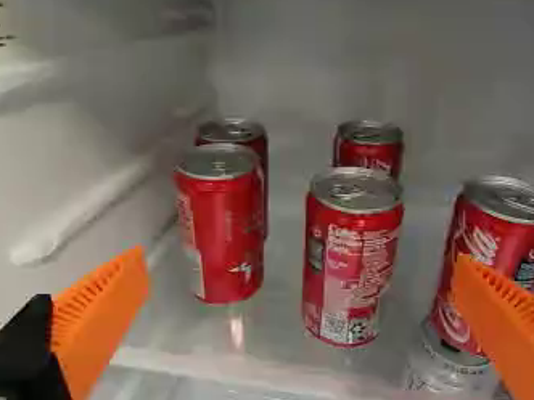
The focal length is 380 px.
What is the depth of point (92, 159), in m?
0.243
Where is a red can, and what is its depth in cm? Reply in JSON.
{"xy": [351, 261], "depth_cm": 21.3}
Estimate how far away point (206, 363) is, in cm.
23.4
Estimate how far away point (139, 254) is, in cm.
17.2
